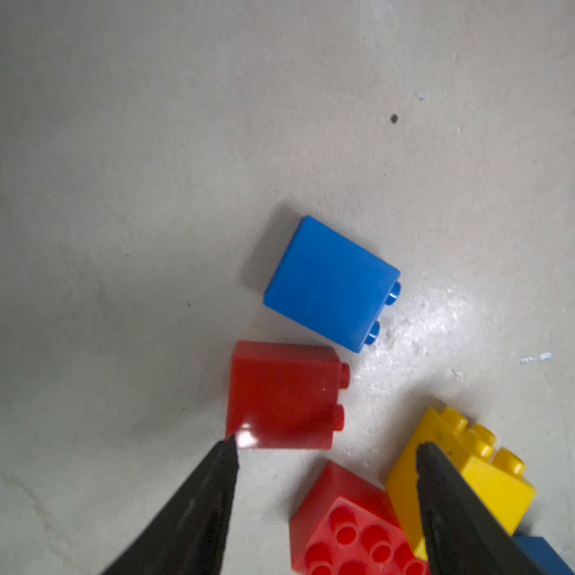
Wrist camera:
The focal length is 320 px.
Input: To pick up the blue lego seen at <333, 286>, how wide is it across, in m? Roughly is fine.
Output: 0.04m
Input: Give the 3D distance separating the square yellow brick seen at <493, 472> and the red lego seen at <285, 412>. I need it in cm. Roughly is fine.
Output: Approximately 7cm.
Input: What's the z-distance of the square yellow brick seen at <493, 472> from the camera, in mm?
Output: The camera is 110mm from the square yellow brick seen at <493, 472>.
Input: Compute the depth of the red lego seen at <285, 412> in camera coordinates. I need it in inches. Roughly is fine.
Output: 4in, roughly.
